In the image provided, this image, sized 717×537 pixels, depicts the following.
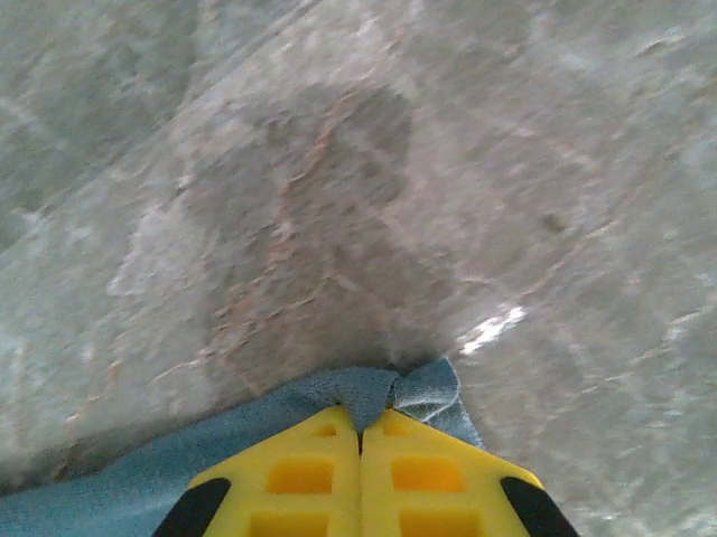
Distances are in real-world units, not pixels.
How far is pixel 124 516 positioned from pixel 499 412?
0.277ft

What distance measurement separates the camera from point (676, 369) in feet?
0.325

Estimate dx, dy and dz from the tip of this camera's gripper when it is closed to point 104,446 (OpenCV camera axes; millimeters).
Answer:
(-56, 4, 0)

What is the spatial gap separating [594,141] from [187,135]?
0.077 m

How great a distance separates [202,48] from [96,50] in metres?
0.018

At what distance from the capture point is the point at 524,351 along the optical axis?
0.312 ft

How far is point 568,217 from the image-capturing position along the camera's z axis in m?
0.088

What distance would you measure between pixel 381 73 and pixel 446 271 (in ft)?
0.130

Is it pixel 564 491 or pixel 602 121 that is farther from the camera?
pixel 564 491

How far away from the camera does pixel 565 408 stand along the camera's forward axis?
0.327 feet

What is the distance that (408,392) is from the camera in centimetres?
9.1

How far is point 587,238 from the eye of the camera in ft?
0.293

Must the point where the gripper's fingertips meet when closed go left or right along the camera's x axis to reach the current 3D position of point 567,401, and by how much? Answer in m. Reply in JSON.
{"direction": "right", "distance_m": 0.046}

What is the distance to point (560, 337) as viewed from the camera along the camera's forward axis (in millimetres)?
95

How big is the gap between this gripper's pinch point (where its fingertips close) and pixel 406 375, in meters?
0.014

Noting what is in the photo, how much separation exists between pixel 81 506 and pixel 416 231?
0.091 m

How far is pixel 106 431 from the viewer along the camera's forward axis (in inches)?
3.64

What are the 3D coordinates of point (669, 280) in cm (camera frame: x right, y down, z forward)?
(6.6, 0.3, 9.3)

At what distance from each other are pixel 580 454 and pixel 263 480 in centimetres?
7.8

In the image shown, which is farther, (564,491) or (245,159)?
(564,491)

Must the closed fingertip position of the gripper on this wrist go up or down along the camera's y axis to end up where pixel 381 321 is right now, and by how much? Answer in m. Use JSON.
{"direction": "up", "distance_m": 0.023}

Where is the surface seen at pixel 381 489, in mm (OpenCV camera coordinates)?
(3, 32, 61)

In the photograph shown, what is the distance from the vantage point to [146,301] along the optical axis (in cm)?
8.6

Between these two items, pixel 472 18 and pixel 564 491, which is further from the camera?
pixel 564 491

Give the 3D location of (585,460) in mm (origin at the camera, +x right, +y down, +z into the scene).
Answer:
(53, 47, 104)
